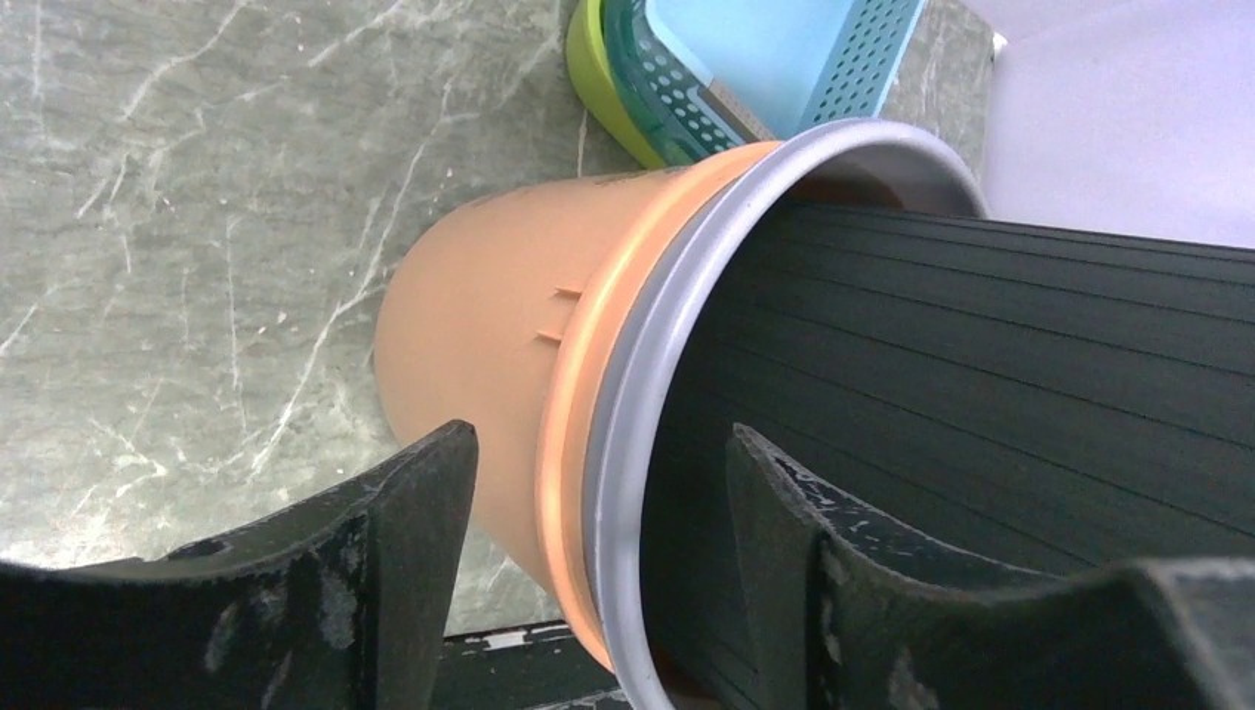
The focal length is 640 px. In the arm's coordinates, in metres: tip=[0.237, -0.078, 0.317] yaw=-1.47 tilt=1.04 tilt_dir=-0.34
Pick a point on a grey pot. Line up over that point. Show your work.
Grey pot: pixel (651, 401)
Spot straight below the gripper: (329, 386)
Error right in the image ≈ 0.026 m
Error up in the image ≈ 0.006 m (measured in the arm's xy plane; from this camera angle, the point appears below the landing spot)
Image right, in the arm's axes = (cos(yaw), sin(yaw)) = (cos(-1.47), sin(-1.47)) = (0.101, -0.995)
Image up, in the arm's axes = (-sin(yaw), cos(yaw)) = (0.995, 0.101)
Move = error right × image right + error up × image up = 0.026 × (0.101, -0.995) + 0.006 × (0.995, 0.101) = (0.009, -0.025) m
Goal = tip + move = (0.237, -0.078) + (0.009, -0.025) = (0.246, -0.103) m
Distance to move = √(0.009² + (-0.025)²) = 0.027 m
Lined up before moving (within 0.02 m)? 0.027 ≥ 0.02, so no
